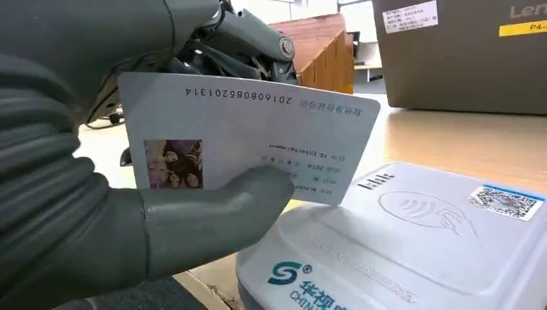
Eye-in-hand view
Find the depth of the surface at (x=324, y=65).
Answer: Approximately 274 mm.
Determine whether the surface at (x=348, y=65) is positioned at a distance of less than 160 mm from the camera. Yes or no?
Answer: No.
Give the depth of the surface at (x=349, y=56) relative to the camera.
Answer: Approximately 337 mm.
